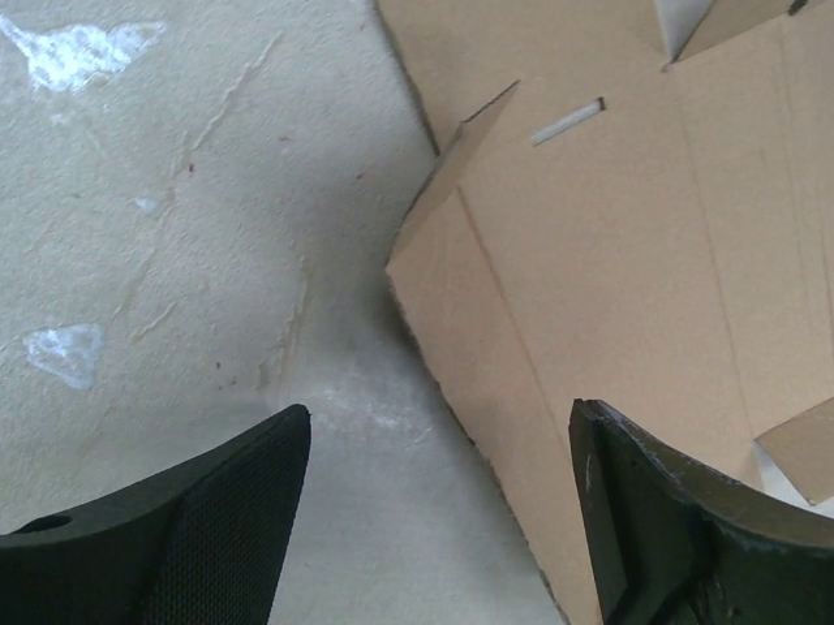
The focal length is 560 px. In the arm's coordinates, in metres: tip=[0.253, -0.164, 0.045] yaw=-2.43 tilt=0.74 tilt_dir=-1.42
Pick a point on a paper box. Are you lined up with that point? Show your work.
Paper box: at (705, 240)
Going straight down, the gripper lands at: (404, 369)
Gap right in the image ≈ 0.124 m
Gap up in the image ≈ 0.037 m
Image right, in the arm's axes = (cos(yaw), sin(yaw)) = (cos(-2.43), sin(-2.43)) = (-0.757, -0.653)
Image up, in the arm's axes = (-sin(yaw), cos(yaw)) = (0.653, -0.757)
Move = gap right × image right + gap up × image up = 0.124 × (-0.757, -0.653) + 0.037 × (0.653, -0.757) = (-0.070, -0.109) m
Goal = tip + move = (0.253, -0.164) + (-0.070, -0.109) = (0.183, -0.273) m
Length of the move = √((-0.070)² + (-0.109)²) = 0.130 m
Lined up (within 0.02 m)? 0.130 ≥ 0.02, so no
